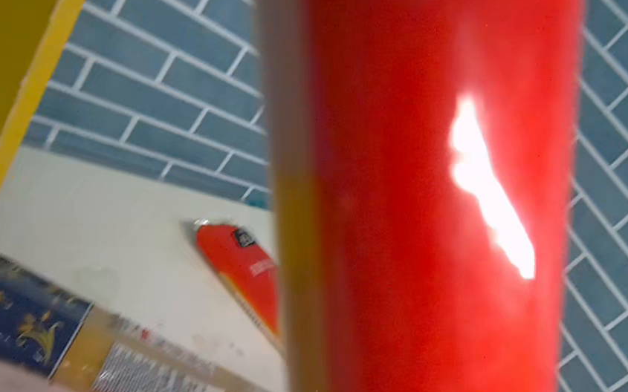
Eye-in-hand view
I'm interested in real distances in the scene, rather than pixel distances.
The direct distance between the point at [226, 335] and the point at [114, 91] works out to 25.7 centimeters.
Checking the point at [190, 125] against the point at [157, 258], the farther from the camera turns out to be the point at [190, 125].
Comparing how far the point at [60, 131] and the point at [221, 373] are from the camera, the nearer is the point at [221, 373].
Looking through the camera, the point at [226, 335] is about 52.4 centimeters away.
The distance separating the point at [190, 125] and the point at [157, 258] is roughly 17.6 centimeters.
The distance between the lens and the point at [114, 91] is 59.9 centimeters.
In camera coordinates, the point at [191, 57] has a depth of 60.8 centimeters.
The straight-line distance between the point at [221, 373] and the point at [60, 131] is 30.4 centimeters.
